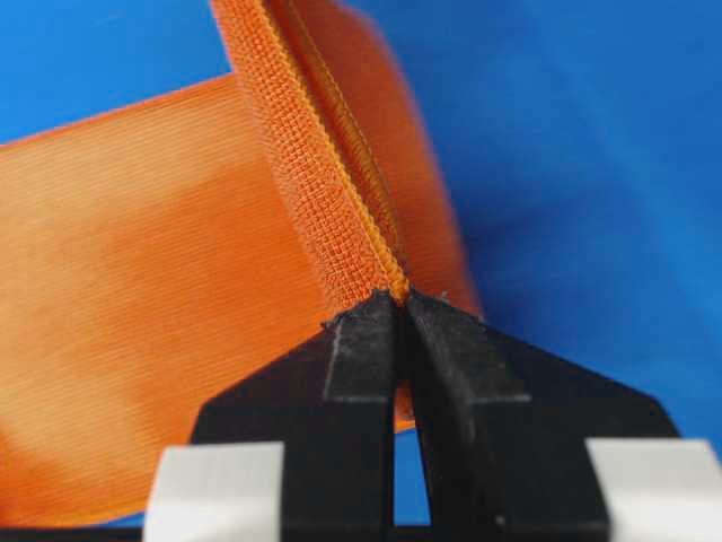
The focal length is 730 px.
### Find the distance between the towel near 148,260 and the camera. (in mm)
244 mm.

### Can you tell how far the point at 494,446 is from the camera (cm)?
8.1 cm.

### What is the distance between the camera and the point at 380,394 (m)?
0.092 m.

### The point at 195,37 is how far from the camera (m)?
0.268 m.

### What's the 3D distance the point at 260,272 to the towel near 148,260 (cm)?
3.8 cm.

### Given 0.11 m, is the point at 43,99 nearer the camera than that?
No.

